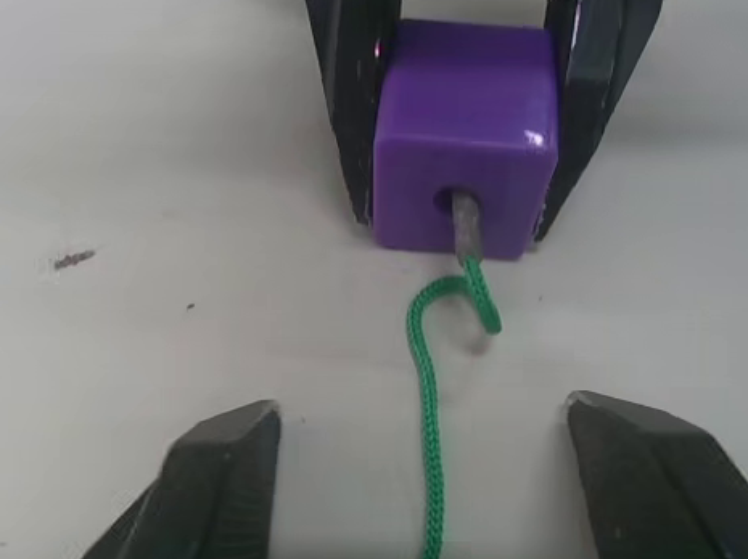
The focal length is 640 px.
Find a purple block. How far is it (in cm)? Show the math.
Position in the image: (470, 89)
Opposite edges: (377, 133), (557, 146)
Span in the image = √((557 − 377)² + (146 − 133)²) = 180 px
Actual span ≈ 2.7 cm
Depth = focal length × actual span / span in the image = 640 × 2.7 / 180 = 9.6 cm
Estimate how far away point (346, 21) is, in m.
0.10
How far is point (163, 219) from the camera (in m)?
0.12
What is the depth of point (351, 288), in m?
0.12
